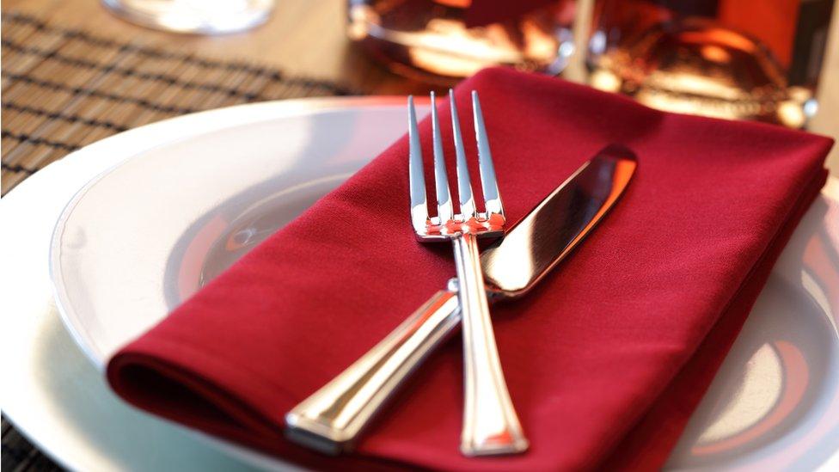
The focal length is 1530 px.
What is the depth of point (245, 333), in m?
0.484
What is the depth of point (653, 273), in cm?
55.5
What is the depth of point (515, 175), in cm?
61.9
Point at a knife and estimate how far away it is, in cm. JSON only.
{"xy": [443, 309], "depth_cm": 51.1}
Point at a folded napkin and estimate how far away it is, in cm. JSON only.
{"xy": [551, 342], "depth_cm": 51.7}
